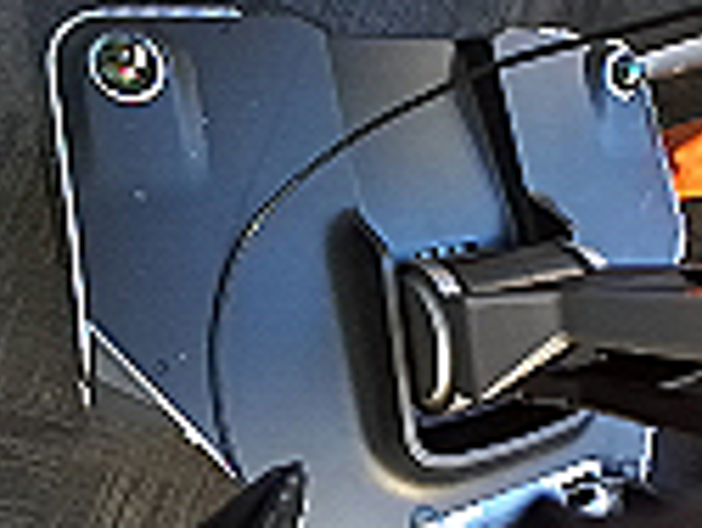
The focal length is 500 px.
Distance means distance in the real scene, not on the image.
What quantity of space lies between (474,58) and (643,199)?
9.85 inches

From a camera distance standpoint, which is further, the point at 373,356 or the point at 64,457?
the point at 64,457

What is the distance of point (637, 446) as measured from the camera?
0.516 meters

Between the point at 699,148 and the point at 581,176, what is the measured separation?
0.395m

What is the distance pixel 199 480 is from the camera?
69.6cm

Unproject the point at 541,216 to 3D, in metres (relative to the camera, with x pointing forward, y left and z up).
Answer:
(0.519, -0.199, 0.050)

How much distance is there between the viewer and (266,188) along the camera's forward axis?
446 mm

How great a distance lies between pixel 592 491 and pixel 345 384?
0.930 feet

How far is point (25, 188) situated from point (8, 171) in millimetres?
25

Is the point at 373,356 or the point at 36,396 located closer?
the point at 373,356

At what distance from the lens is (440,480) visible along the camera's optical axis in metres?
0.452

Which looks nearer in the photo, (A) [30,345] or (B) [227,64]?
(B) [227,64]

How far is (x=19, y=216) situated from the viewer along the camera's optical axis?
612 mm

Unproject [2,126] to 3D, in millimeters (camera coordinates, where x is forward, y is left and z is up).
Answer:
(603, 405, 160)

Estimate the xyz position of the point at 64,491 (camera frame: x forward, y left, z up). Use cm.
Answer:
(63.4, 35.9, -28.6)

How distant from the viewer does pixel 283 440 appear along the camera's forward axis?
425mm

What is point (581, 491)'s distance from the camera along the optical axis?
1.617ft

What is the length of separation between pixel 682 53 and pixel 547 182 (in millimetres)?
564

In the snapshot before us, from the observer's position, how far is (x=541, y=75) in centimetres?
53.8

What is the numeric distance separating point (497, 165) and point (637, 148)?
179mm

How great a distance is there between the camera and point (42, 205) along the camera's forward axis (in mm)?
622
